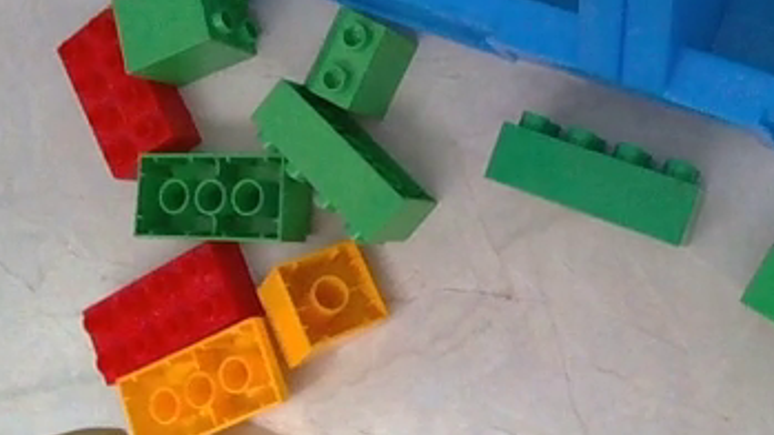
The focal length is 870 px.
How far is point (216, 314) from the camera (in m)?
0.31
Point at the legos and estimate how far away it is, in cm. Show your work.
Location: (220, 196)
Opposite edges: (224, 237), (226, 153)
Size in pixels = sqrt((226 - 224)^2 + (237 - 153)^2) = 84 px
Real size ≈ 3.1 cm
Depth = focal length * real size / size in pixels = 870 * 3.1 / 84 = 32.1 cm
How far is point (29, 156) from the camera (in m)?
0.38
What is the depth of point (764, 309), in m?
0.24
